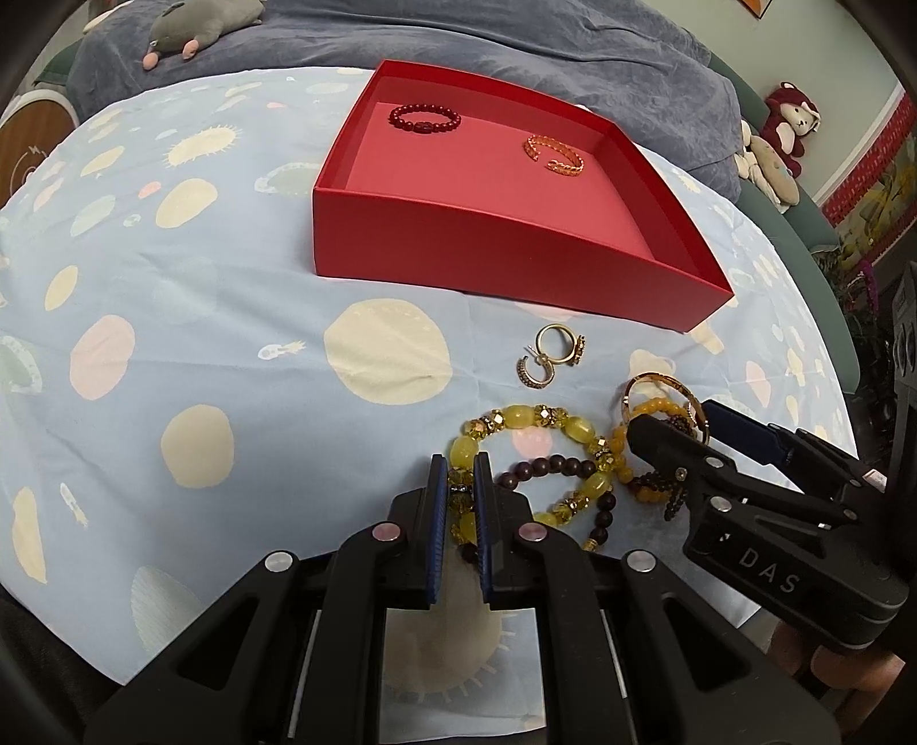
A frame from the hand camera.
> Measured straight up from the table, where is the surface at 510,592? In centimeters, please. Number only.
6
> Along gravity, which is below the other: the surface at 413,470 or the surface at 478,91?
surface at 413,470
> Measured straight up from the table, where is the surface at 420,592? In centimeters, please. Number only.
5
